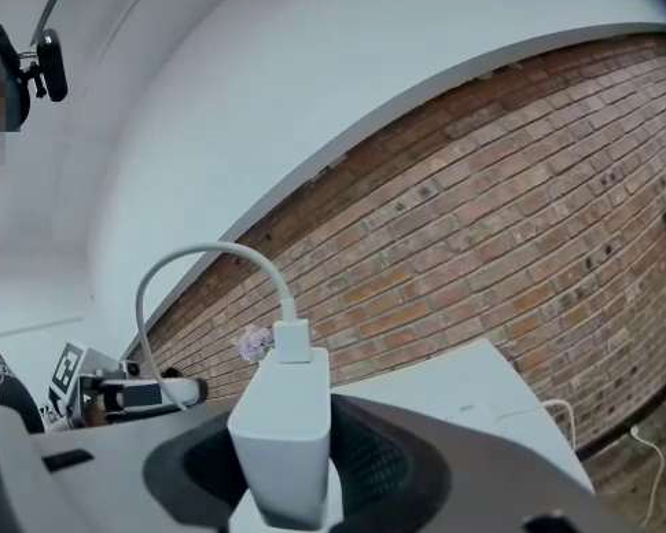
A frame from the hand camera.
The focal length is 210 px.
Q: How far is the charger at (x=283, y=429) located from point (x=136, y=175)? A rough figure will do.
A: 168 cm.
Q: Depth comparison between the charger at (x=283, y=429) and point (x=295, y=293): which is farther?
A: Point (x=295, y=293).
Q: Tell which is farther away: point (x=136, y=175) or point (x=451, y=342).
A: Point (x=136, y=175).
Q: Give me the range from the camera to point (x=353, y=383). A rough figure will do.
A: 66 cm.
